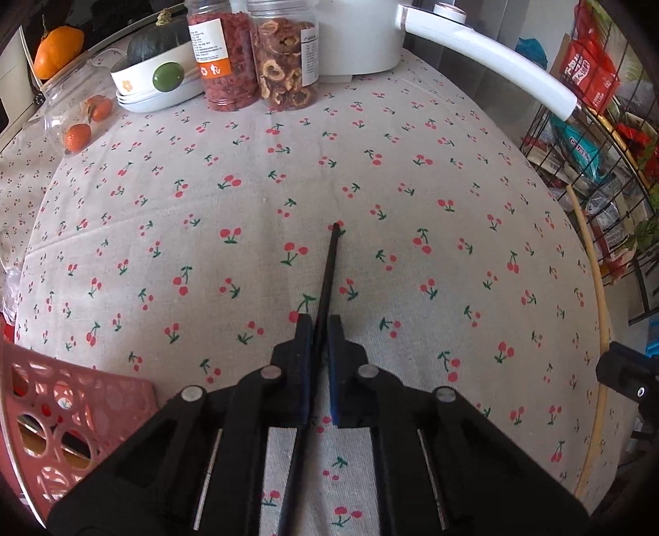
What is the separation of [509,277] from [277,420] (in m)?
0.163

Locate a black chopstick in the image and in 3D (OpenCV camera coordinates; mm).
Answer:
(329, 264), at (6, 2, 139)

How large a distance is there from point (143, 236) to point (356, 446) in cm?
18.3

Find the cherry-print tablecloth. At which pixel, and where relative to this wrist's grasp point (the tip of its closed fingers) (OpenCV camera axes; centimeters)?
[412,173], offset (7.0, -9.9, 4.2)

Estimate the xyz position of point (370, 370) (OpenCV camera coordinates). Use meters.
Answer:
(0.017, 0.037, 0.078)

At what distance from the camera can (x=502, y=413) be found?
0.318 ft

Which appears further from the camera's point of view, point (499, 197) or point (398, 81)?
point (398, 81)

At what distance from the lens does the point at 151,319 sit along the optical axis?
4.85 inches

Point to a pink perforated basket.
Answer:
(61, 412)

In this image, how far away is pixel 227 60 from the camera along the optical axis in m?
0.159

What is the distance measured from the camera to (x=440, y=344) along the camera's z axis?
119mm

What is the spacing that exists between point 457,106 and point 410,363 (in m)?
0.284

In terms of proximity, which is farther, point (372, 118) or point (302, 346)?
point (372, 118)

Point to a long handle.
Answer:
(486, 54)

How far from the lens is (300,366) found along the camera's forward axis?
8.2cm

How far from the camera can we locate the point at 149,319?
123 millimetres

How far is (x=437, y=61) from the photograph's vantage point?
33.5cm

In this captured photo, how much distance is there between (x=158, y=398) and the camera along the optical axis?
0.104 metres

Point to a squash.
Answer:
(159, 44)

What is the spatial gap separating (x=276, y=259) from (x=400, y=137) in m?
0.149

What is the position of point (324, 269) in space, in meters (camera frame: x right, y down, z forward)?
(0.003, 0.006, 0.139)

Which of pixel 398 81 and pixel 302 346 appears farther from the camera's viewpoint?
pixel 398 81
